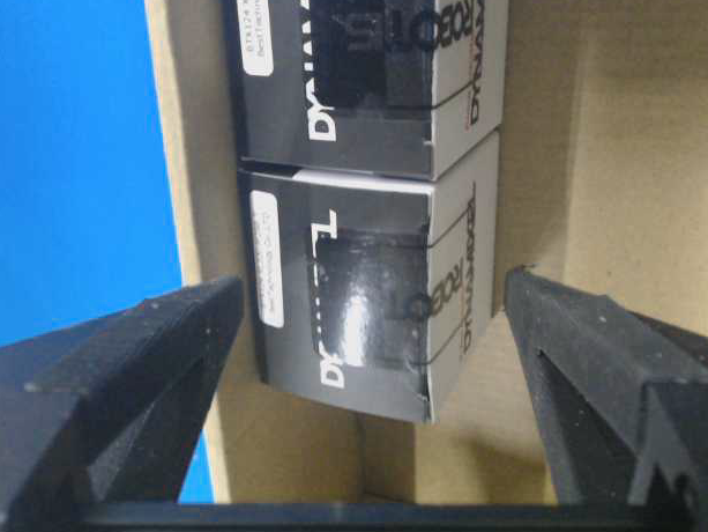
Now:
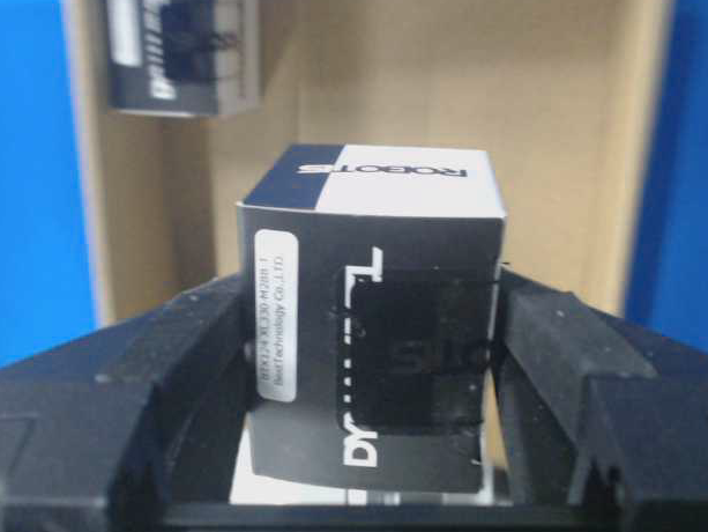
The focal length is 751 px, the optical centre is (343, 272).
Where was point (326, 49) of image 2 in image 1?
[645, 15]
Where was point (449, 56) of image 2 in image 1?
out of view
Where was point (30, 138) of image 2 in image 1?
[137, 165]
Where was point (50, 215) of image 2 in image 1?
[171, 276]
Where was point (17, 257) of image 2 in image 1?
hidden
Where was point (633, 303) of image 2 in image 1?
out of view
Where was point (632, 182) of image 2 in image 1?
out of view
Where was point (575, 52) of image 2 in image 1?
out of view
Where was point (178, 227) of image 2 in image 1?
hidden
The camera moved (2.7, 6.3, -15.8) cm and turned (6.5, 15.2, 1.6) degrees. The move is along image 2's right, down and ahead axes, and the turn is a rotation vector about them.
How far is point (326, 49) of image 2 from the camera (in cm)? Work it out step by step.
In image 1: (645, 15)
Lens distortion: small
Without the rotation = (645, 15) rotated by (-6.5, -15.2, -1.6) degrees = (420, 116)
Parallax in x = 420 − 326 = 94 px
Pixels from centre = 420 − 343 = 77 px
Depth = (focal length × move right − pixels from centre × move ahead) ÷ parallax = (751 × 2.7 − 77 × (-15.8)) ÷ 94 = (2027.7 − (-1216.6)) ÷ 94 = 3244.3 ÷ 94 = 34.5 cm
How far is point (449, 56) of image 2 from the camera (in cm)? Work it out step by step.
In image 1: out of view, so can't triangulate
Depth by eye ≈ 33.3 cm
